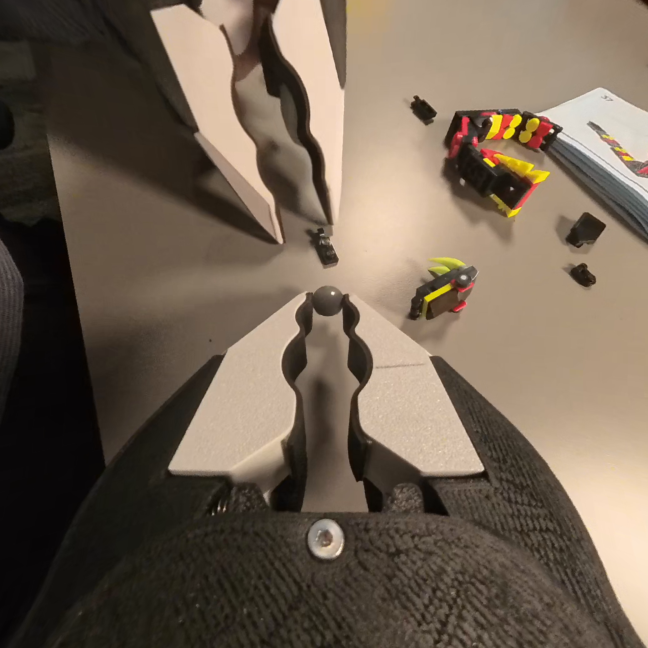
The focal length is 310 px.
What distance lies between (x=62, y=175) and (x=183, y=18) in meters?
0.12

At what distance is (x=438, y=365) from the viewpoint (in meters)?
0.09

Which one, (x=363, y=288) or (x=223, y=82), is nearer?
(x=223, y=82)

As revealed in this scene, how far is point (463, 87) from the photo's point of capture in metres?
0.25

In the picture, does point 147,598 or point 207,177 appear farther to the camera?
point 207,177

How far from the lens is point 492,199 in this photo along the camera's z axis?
206mm

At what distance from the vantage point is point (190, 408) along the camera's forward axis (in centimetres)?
7.9

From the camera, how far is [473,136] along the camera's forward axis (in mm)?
200

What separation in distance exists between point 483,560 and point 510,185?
206 millimetres

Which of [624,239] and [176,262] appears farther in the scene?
[624,239]

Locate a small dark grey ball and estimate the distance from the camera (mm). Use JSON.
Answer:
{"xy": [326, 301], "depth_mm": 146}

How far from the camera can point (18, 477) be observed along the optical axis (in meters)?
0.17

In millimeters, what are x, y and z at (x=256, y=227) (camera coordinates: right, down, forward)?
(-39, -58, 185)

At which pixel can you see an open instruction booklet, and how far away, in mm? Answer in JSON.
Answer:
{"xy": [630, 162], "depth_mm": 211}

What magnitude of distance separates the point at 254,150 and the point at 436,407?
0.459ft

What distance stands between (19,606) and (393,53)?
1.467 feet

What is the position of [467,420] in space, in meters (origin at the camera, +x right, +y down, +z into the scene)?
(0.035, 0.023, 0.074)

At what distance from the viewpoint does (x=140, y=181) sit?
191 millimetres

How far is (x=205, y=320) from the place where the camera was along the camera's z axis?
16.2cm
